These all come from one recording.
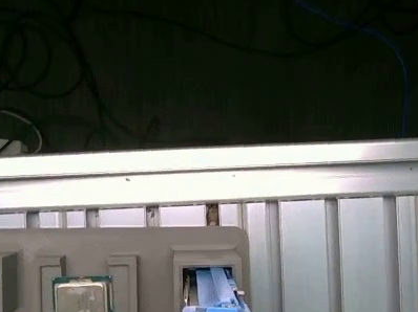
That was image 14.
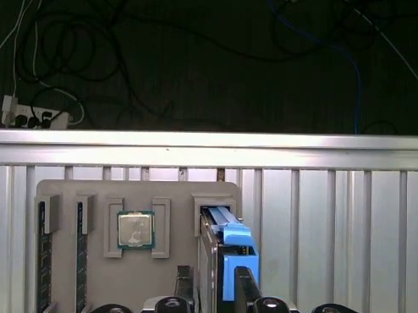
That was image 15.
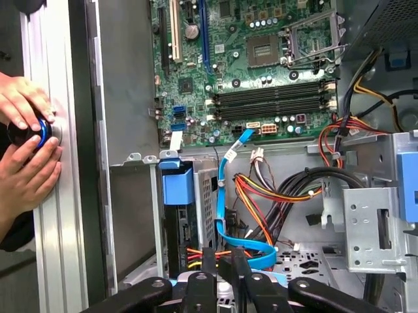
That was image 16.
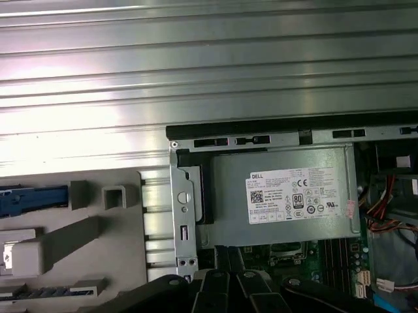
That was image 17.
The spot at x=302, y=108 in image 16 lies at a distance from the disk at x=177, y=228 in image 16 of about 0.213 metres.
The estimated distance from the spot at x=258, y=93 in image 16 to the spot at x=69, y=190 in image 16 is 0.353 metres.
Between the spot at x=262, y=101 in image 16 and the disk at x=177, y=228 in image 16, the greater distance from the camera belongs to the spot at x=262, y=101 in image 16.
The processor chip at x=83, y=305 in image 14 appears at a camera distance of 0.247 metres.
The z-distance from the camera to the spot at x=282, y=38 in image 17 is 0.383 metres.
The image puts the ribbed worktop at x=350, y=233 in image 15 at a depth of 0.366 metres.
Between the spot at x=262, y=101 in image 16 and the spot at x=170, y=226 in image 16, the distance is 0.202 metres.
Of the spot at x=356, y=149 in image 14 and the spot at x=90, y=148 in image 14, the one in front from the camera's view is the spot at x=356, y=149 in image 14.
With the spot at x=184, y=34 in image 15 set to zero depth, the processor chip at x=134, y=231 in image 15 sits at -0.847 metres.
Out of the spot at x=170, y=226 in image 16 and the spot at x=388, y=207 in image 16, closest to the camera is the spot at x=388, y=207 in image 16.
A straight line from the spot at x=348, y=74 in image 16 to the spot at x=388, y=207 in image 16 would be 0.207 metres long.
